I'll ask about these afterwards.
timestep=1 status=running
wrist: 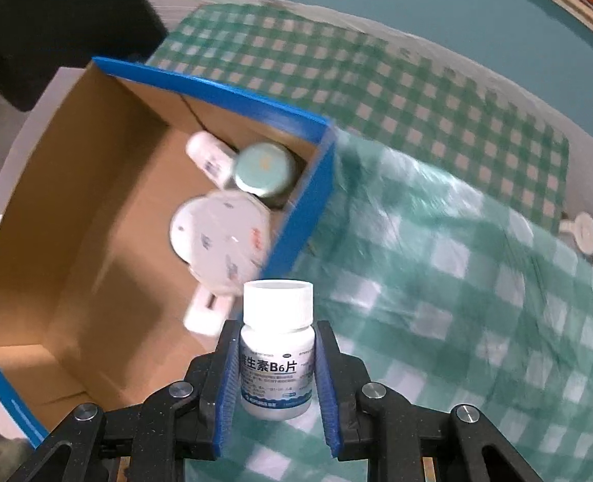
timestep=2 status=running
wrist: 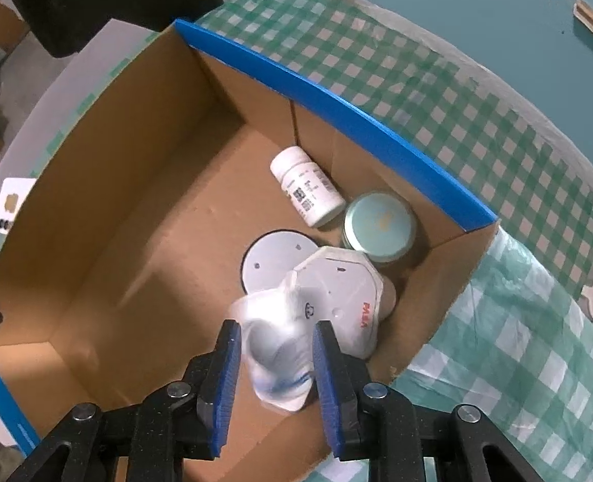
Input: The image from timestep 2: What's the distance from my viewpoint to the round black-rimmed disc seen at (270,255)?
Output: About 21.0 centimeters
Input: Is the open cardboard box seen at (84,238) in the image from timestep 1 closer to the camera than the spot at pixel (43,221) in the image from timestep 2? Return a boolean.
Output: False
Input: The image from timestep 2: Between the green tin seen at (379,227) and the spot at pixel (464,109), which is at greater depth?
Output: The spot at pixel (464,109)
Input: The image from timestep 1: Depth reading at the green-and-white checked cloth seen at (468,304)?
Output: About 23.9 centimeters
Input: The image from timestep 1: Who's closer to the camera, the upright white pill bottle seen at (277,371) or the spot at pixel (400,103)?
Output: The upright white pill bottle seen at (277,371)
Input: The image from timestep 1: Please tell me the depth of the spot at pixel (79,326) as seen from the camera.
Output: About 26.9 centimeters
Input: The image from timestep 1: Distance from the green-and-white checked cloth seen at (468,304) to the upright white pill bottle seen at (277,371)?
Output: About 20.9 centimeters
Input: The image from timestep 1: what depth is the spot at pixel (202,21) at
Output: About 75.7 centimeters
